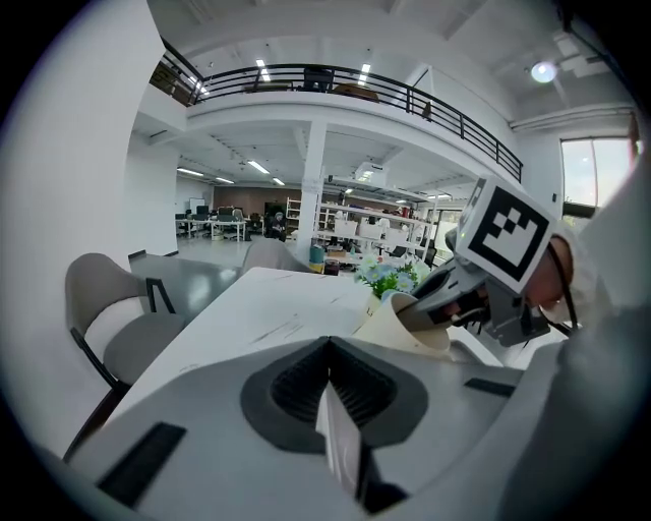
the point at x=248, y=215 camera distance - 18 feet.
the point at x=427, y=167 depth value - 10 feet.
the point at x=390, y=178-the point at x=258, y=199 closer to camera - The point at x=390, y=178.
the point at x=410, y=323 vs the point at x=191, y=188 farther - The point at x=191, y=188.
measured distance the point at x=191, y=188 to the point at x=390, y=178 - 24 feet.
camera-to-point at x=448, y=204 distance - 15 feet.
